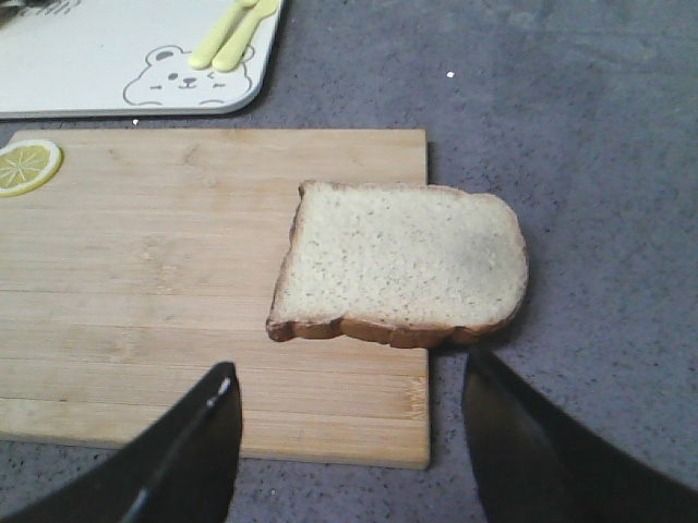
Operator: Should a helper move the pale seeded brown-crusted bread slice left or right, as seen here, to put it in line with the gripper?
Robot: left
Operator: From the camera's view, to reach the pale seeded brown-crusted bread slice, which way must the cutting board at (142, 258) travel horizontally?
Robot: right
